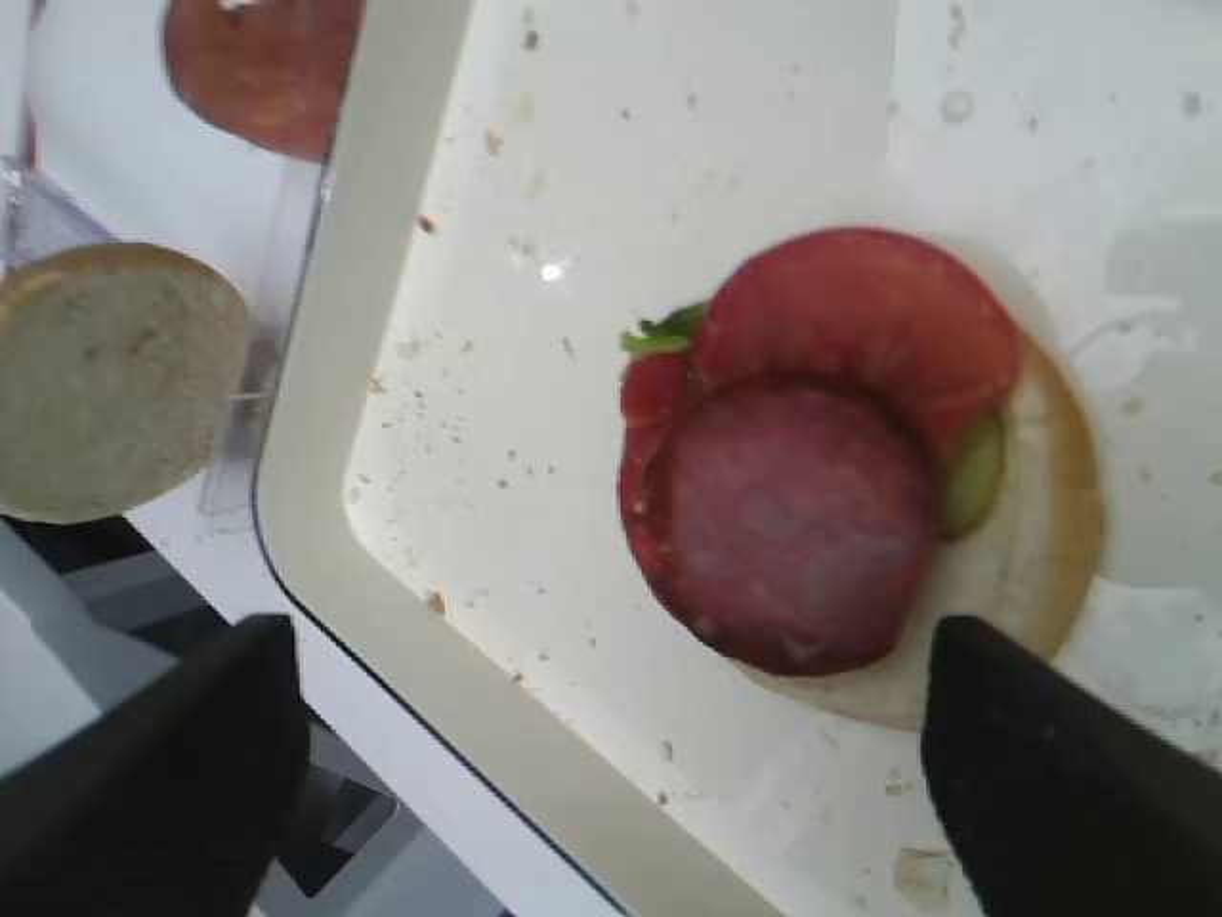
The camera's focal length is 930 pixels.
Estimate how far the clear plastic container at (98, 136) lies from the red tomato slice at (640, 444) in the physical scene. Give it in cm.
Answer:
24
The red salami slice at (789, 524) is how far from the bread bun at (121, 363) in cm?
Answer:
18
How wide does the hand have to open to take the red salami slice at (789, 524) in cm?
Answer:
6
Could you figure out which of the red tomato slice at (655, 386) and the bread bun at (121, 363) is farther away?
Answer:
bread bun
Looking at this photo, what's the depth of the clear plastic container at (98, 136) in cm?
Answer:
32
